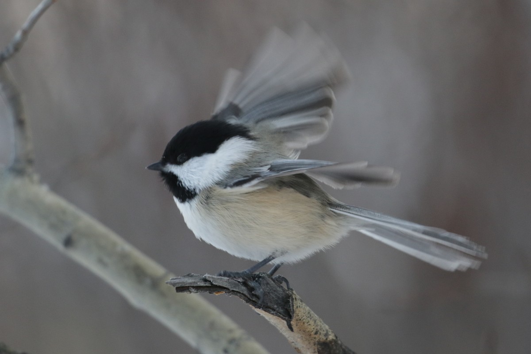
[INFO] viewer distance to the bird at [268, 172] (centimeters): 25.1
